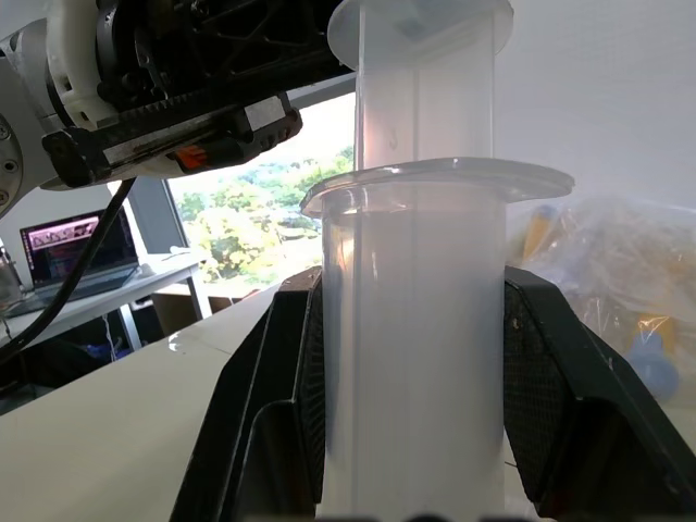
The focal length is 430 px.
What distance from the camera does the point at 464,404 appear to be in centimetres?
7.5

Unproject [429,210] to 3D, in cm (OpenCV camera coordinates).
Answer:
(1.5, -0.9, 7.4)

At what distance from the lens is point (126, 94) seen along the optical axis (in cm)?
13.0

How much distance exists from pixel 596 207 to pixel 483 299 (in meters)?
0.40

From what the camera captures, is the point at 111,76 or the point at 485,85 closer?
the point at 485,85

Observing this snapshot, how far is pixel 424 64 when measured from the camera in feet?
0.27

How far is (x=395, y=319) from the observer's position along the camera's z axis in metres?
0.07

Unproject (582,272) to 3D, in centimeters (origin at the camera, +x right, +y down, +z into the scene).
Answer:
(19.6, 1.0, 34.9)

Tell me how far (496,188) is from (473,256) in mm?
12

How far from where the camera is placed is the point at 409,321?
0.07m

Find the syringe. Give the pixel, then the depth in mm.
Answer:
(419, 326), 74 mm

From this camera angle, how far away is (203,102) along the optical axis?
0.11 meters

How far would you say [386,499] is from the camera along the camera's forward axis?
79 millimetres

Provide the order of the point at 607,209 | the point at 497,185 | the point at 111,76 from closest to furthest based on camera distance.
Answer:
the point at 497,185 < the point at 111,76 < the point at 607,209

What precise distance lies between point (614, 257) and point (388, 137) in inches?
13.74

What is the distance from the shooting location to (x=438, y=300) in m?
0.07

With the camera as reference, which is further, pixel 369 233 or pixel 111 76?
pixel 111 76

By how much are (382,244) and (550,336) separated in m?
0.03
